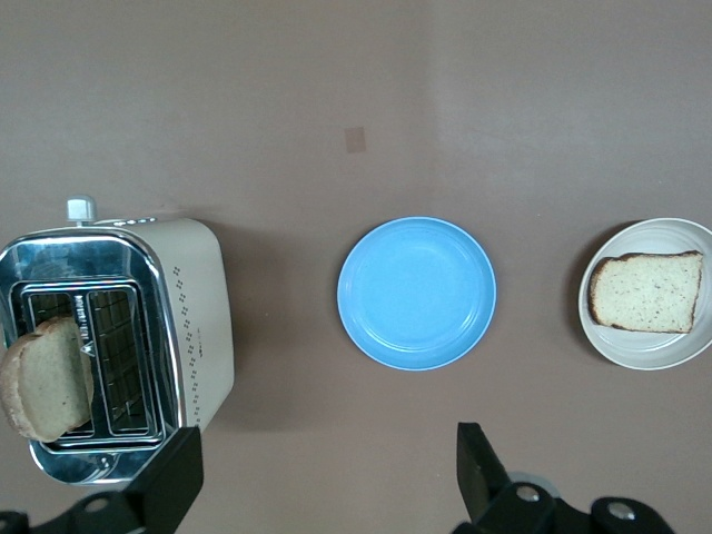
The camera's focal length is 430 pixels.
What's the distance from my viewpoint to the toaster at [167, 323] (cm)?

It's roughly 38.8 cm from the lens.

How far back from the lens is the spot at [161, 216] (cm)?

Approximately 54.6 cm.

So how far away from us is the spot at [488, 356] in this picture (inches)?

22.7 in from the camera.

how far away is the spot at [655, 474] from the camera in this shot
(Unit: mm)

Depth: 608 mm.

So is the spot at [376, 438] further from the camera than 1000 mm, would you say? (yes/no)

No.

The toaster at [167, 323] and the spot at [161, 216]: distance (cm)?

Estimated: 21.2 cm.

